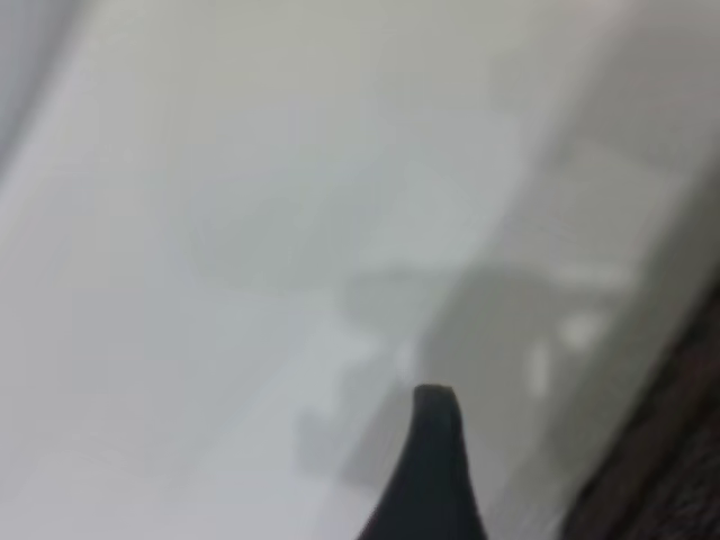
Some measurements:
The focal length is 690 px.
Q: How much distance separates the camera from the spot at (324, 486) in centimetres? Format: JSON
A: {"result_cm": 32.5}
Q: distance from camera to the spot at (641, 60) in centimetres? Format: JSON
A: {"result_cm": 30.2}
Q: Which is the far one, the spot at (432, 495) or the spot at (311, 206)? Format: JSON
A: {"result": "spot at (311, 206)"}
